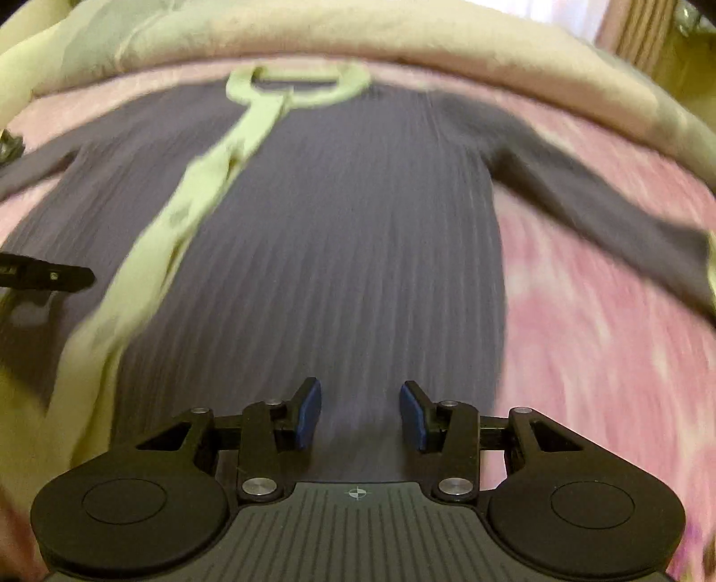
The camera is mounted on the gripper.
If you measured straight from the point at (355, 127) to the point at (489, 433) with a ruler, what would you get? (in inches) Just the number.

10.5

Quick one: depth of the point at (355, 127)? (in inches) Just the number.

10.4

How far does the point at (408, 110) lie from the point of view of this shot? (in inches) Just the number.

11.2

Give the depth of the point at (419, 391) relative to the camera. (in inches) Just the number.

4.5

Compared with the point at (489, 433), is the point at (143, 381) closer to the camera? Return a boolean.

False

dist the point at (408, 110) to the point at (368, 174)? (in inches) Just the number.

4.8

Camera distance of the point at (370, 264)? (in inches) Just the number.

7.3

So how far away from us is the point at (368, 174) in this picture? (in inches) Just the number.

9.0

